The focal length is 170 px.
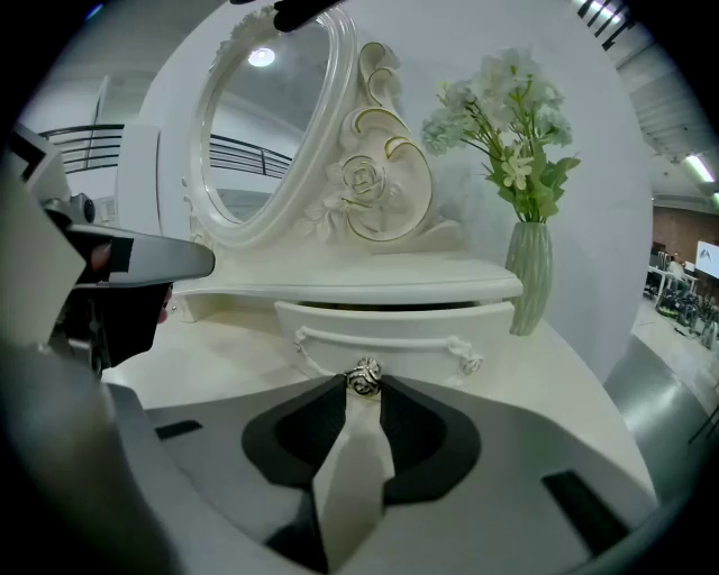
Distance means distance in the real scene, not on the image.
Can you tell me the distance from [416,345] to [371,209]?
0.170 metres

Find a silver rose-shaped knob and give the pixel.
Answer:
[362,376]

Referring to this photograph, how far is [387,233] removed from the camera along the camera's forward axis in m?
0.212

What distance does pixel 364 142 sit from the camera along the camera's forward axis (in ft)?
0.591

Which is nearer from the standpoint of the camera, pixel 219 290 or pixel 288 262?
pixel 219 290

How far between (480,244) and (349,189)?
205mm

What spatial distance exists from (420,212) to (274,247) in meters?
0.250

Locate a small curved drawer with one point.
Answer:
(393,327)

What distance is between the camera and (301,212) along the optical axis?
0.243 metres

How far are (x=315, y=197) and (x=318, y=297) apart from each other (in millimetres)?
188

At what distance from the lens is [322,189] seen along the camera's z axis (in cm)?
22.4

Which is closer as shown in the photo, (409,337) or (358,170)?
(409,337)

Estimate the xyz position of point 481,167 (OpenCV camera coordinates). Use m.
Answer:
(0.176, -0.180, 0.188)

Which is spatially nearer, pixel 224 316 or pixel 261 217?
pixel 261 217

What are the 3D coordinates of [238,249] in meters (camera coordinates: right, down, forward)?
(-0.265, -0.084, 0.310)

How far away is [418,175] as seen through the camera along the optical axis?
173 millimetres

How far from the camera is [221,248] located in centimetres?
33.4

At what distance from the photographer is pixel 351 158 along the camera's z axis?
181 mm

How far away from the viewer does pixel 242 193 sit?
10.390 feet
